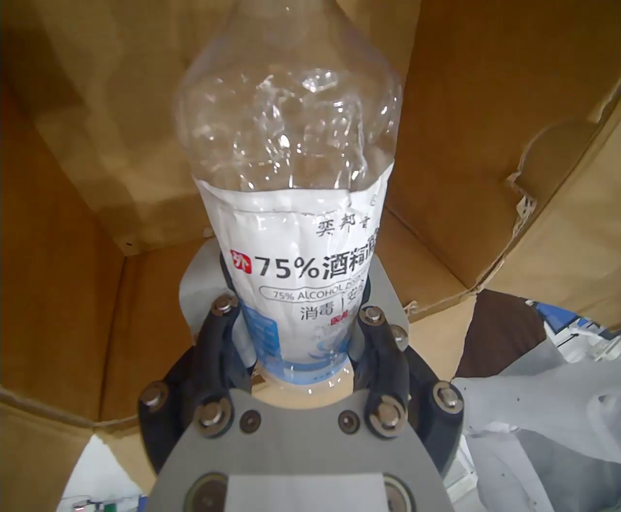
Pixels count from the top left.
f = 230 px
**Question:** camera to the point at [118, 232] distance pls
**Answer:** The depth of the point at [118, 232] is 20.2 centimeters.

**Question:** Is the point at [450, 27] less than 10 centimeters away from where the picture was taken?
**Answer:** No

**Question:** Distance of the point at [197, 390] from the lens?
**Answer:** From the viewpoint of this photo, the point at [197, 390] is 6.6 centimeters away.

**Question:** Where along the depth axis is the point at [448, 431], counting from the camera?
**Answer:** Measured from the camera, the point at [448, 431] is 6.1 centimeters away.

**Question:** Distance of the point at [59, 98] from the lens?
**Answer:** The camera is separated from the point at [59, 98] by 13.0 centimeters.

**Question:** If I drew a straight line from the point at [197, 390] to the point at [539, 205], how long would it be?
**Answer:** In the real scene, the point at [197, 390] and the point at [539, 205] are separated by 20.8 centimeters, point to point.

